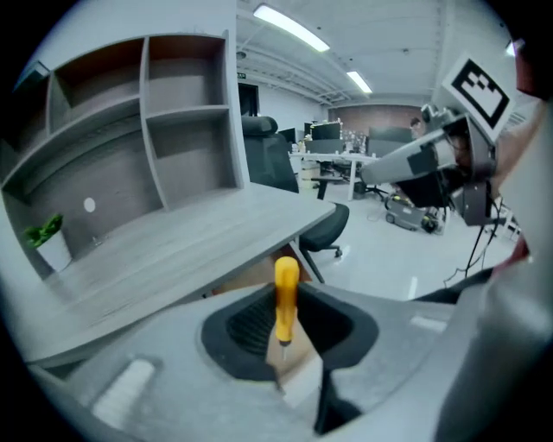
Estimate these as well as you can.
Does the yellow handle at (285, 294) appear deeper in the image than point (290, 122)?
No.
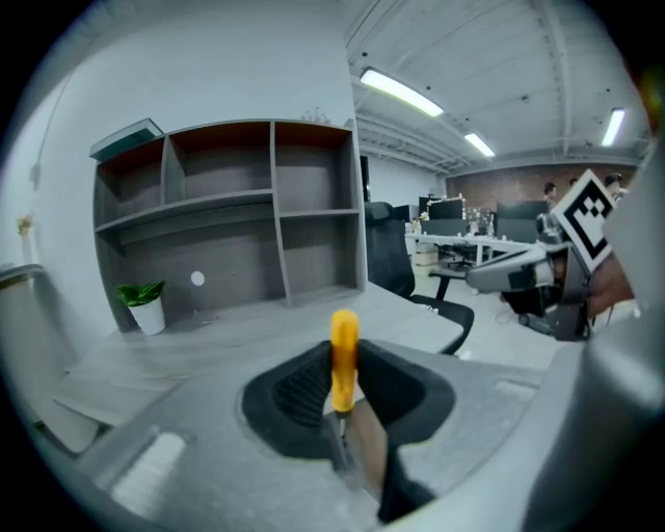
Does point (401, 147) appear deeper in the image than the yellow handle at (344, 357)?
Yes.
